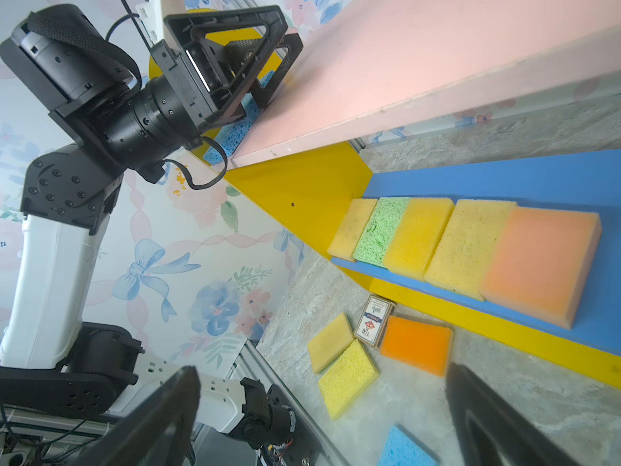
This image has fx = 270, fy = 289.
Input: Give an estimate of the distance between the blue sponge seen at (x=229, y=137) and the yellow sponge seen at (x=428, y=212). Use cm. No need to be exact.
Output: About 28 centimeters, straight-line.
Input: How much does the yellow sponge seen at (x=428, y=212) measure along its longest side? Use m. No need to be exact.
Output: My estimate is 0.11 meters.
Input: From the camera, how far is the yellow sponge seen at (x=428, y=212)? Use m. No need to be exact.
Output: Its depth is about 0.38 meters.
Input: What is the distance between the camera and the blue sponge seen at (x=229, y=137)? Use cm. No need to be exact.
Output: It's 31 centimeters away.
